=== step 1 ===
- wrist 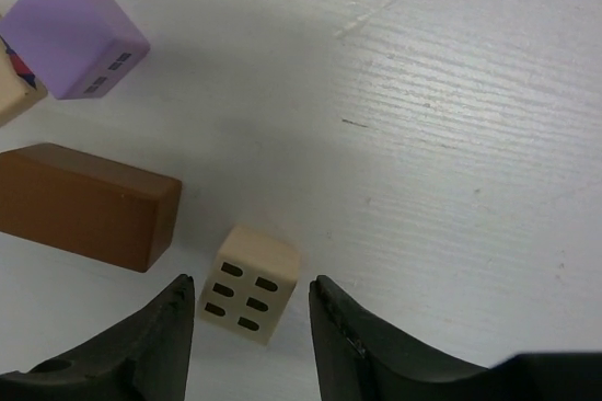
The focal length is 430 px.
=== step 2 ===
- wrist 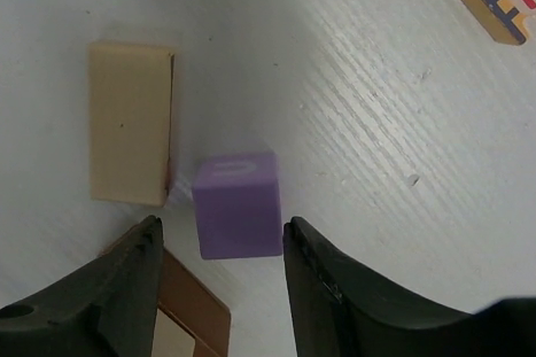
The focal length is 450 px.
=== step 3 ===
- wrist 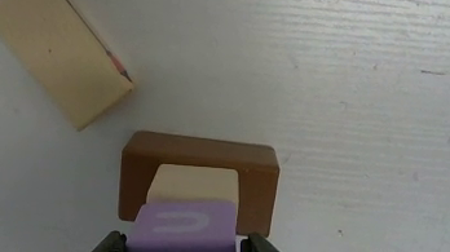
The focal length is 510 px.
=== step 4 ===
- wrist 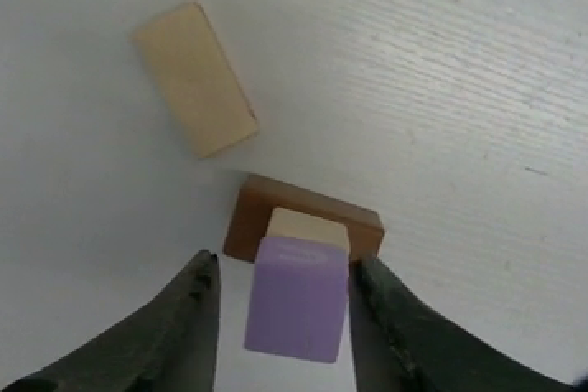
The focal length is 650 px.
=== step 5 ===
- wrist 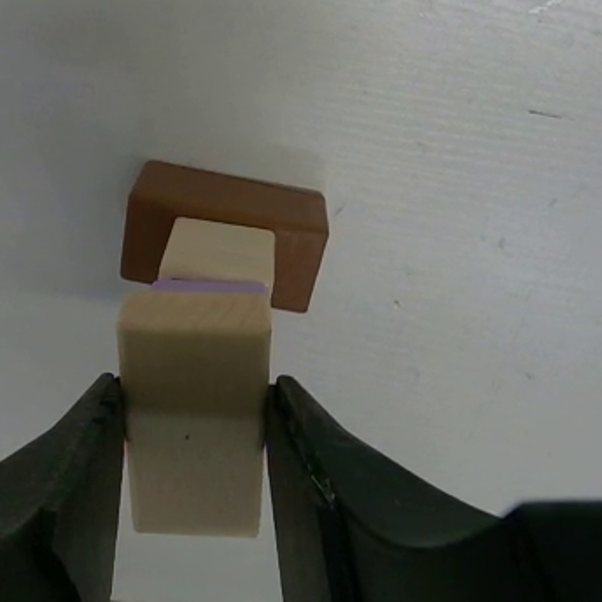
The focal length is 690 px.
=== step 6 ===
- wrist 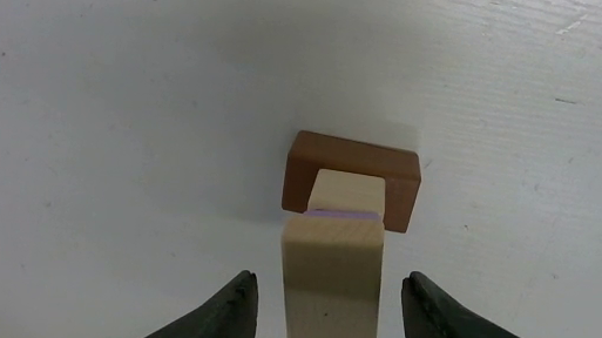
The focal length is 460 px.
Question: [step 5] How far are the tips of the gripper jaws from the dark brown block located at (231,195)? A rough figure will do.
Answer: 8 cm

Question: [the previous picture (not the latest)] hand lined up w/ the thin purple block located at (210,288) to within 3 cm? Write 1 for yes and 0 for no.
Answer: 1

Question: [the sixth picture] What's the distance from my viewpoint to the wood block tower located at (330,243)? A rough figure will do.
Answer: 14 cm

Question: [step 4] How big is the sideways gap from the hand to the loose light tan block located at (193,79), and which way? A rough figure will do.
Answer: left by 4 cm

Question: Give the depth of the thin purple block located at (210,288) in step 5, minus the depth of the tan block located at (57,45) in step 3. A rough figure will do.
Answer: -5 cm

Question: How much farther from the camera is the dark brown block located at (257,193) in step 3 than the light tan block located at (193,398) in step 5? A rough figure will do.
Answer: 5 cm

